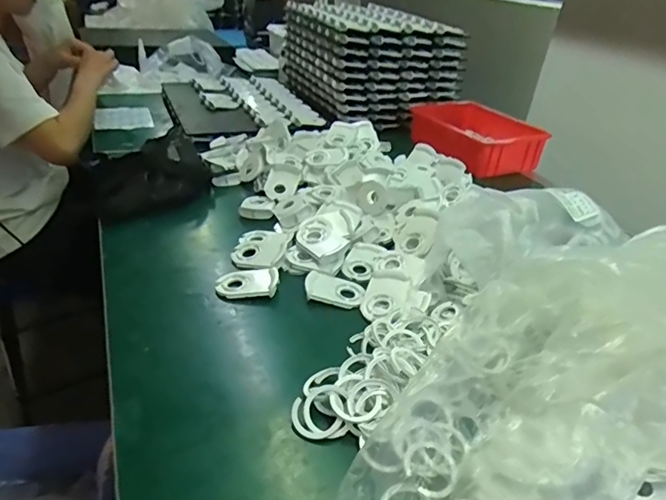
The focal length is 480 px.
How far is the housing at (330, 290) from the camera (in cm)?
66.5
